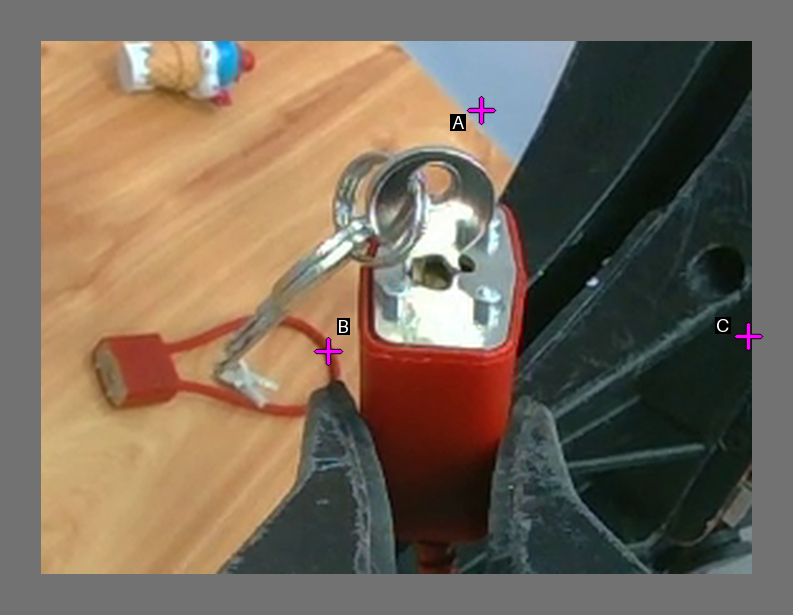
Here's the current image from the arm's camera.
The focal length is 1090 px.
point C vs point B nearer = point C
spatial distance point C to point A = 719 mm
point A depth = 882 mm
